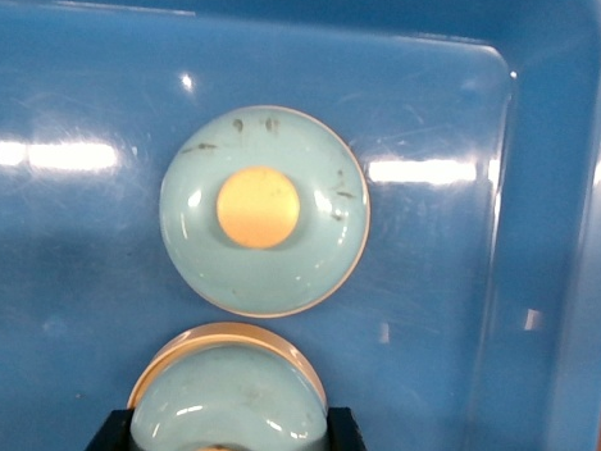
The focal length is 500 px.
Next: the point at (349, 314) or the point at (224, 118), which is closer to the camera?
The point at (224, 118).
Report the depth value at the point at (367, 347).
Around 16.3 cm.
So how far is the point at (524, 115) from the point at (367, 347)?
Around 8.8 cm.
